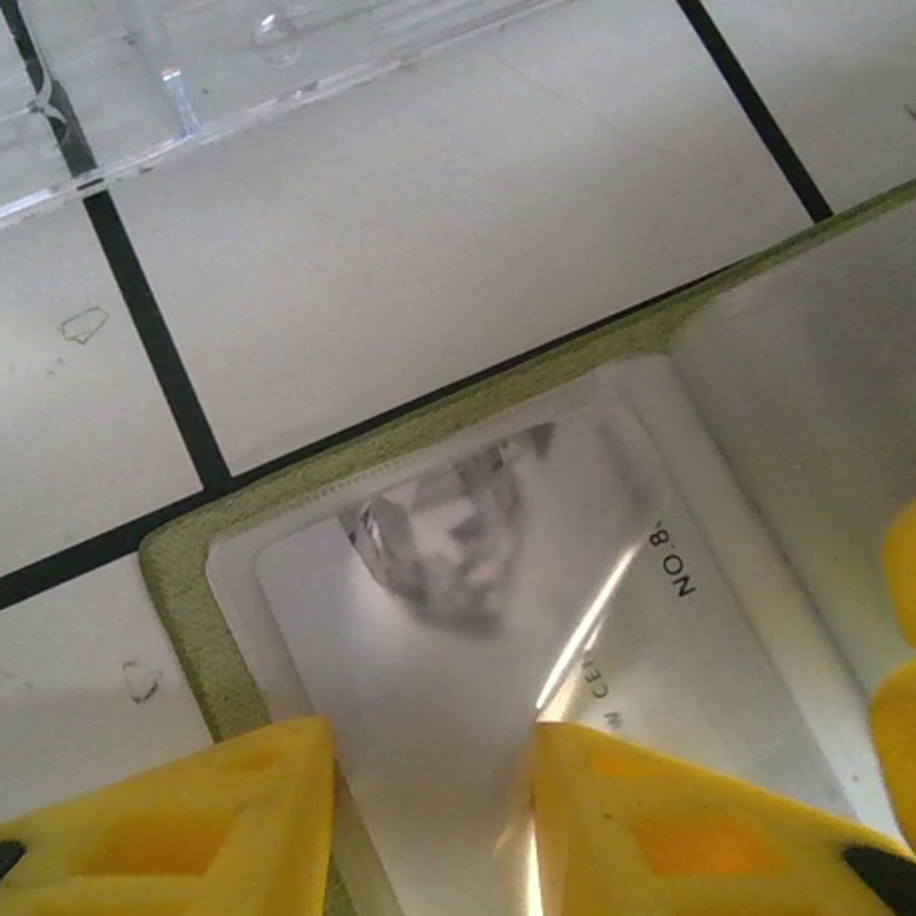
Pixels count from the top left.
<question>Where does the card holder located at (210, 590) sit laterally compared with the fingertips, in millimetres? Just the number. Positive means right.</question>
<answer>-28</answer>
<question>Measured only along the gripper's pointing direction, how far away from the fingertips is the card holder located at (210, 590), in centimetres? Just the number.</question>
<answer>1.5</answer>
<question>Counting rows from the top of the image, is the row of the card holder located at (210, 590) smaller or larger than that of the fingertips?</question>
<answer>smaller</answer>
